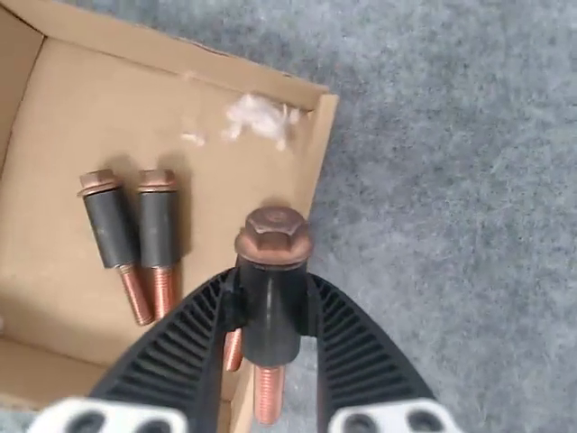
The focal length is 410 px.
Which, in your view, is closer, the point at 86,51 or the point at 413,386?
the point at 413,386

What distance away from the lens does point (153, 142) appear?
0.197 meters

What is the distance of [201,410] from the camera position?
0.255 ft

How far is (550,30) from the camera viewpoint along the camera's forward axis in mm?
193

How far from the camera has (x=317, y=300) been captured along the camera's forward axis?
0.114m

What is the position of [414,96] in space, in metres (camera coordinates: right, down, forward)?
(0.056, -0.058, 0.195)

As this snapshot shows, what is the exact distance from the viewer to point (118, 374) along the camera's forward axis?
0.274 ft

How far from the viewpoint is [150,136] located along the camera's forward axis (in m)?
0.197

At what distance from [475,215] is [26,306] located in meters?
0.221

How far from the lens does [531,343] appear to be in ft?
0.631

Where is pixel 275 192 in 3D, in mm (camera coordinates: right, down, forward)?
(-11, -12, 194)

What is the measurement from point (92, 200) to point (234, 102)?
7.8 centimetres

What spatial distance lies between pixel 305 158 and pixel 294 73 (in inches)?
2.41

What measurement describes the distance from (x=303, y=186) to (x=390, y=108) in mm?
71

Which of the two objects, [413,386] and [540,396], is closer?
[413,386]

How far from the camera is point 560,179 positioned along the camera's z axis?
19.2 cm

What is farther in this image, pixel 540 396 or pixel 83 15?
pixel 540 396
